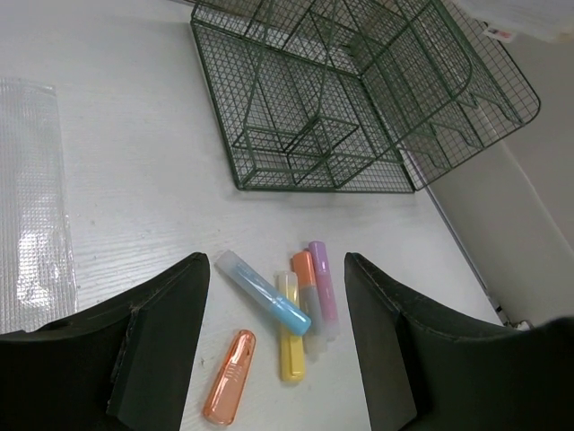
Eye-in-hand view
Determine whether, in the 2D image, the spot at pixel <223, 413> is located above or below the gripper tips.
below
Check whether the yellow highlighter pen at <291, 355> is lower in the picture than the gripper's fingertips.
yes
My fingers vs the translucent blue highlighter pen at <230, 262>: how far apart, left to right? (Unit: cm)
left by 5.6 cm
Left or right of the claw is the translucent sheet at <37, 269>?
left
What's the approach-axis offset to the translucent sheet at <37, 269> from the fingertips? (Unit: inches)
2.5 in
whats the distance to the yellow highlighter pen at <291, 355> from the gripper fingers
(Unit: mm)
240 mm
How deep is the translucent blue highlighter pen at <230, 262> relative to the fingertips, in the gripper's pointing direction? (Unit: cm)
11.6 cm
